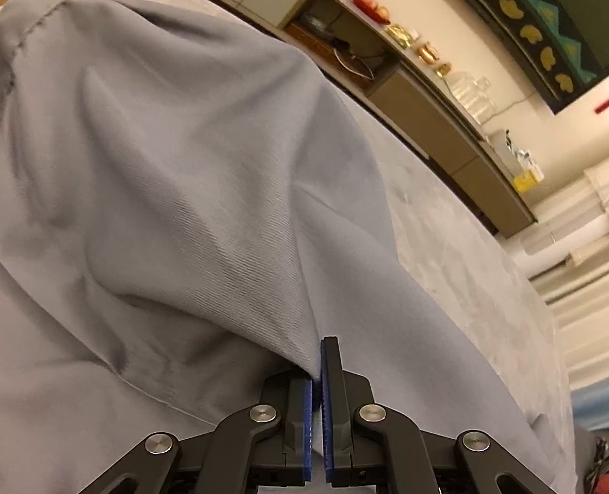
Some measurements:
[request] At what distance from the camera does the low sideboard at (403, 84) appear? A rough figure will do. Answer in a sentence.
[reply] Seen from the camera, the low sideboard at (403, 84) lies at a depth of 1.3 m.
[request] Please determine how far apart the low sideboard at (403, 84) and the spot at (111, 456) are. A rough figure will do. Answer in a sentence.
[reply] The distance separating the low sideboard at (403, 84) and the spot at (111, 456) is roughly 1.6 m.
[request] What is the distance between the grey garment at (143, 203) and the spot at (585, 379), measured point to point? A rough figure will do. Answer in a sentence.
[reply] A straight line from the grey garment at (143, 203) to the spot at (585, 379) would be 2.3 m long.
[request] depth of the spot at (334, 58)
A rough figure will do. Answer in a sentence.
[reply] Relative to the camera, the spot at (334, 58) sits at a depth of 1.4 m.
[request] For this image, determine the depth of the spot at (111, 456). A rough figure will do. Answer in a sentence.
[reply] The camera's distance to the spot at (111, 456) comes out to 0.1 m.
